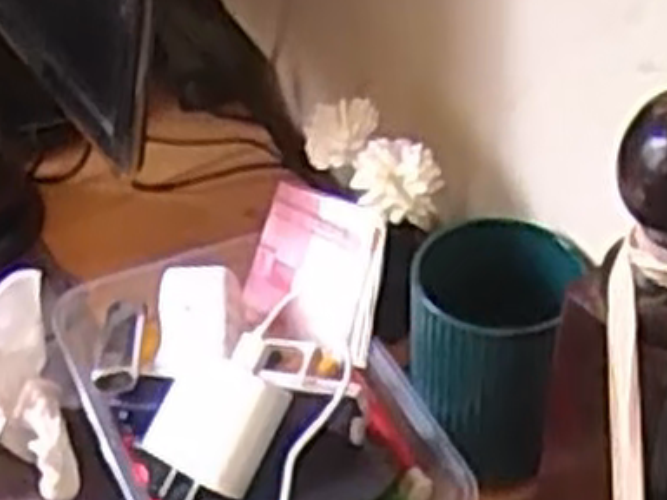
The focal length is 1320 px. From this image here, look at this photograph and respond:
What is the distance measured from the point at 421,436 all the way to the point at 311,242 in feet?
0.374

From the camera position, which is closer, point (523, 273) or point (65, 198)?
point (523, 273)

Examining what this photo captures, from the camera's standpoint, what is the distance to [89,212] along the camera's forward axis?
77.2cm

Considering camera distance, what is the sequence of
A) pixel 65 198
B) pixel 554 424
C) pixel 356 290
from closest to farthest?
pixel 554 424 < pixel 356 290 < pixel 65 198

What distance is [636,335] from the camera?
45.3 centimetres

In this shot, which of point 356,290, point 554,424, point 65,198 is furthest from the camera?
point 65,198

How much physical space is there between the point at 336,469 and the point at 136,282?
0.543 ft

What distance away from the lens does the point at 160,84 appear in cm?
82.5

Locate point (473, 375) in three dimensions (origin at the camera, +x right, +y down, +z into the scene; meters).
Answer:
(0.065, 0.058, 0.624)

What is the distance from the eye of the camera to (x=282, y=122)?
2.685 feet

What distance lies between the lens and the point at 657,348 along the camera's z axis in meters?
0.452

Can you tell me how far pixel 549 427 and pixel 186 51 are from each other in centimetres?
35.4

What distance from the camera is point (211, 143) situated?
2.572ft

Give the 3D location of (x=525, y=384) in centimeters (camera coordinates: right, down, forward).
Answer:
(8.6, 6.0, 60.7)

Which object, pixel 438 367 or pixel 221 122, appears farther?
pixel 221 122

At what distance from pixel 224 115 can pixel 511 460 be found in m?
0.301

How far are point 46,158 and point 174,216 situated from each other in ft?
0.276

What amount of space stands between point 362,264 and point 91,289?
14.2 cm

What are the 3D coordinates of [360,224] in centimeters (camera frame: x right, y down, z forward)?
(1.3, -1.2, 63.6)

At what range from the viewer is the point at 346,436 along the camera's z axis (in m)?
0.573

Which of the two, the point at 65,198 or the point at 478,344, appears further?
the point at 65,198

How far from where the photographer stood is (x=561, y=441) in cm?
57.5

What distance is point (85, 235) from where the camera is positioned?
0.767 metres
